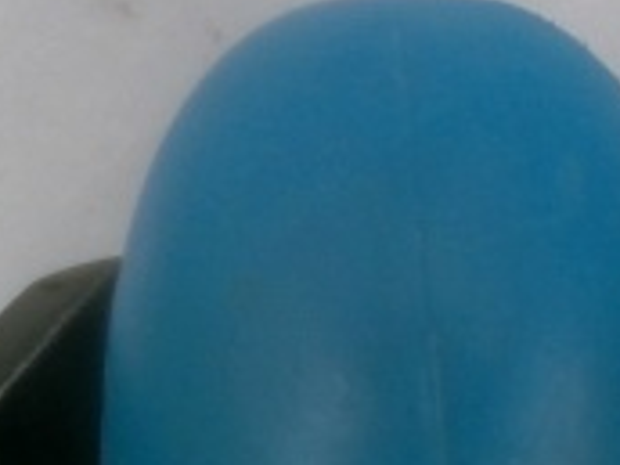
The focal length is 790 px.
Q1. Please tell me the depth of the spot at pixel (196, 423) as seen from the camera. In millimetres, please.
A1. Close to 70 mm.

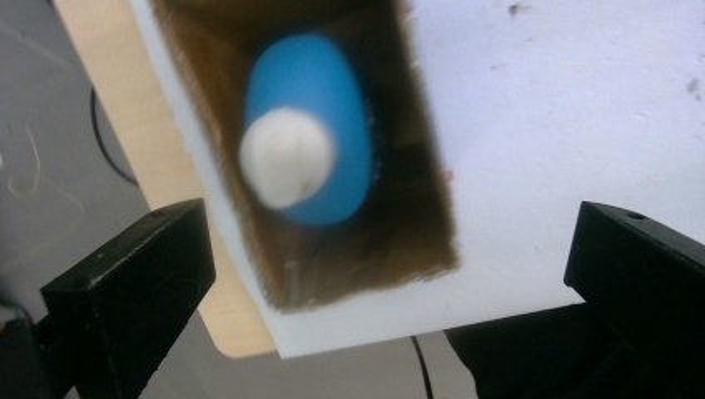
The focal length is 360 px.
Q2. Please tell me the depth of the spot at pixel (138, 32) as seen from the camera. In millimetres, please.
A2. Close to 338 mm.

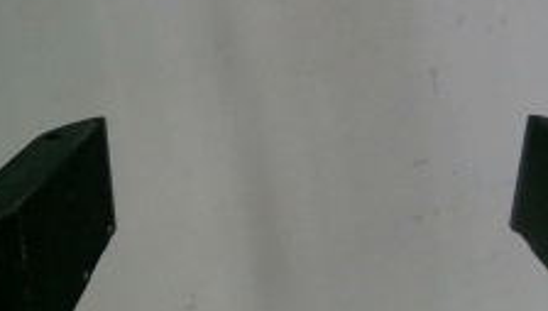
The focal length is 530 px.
Q3. Please tell me the depth of the spot at pixel (534, 172) as seen from the camera. In millimetres, please.
A3. Close to 99 mm.

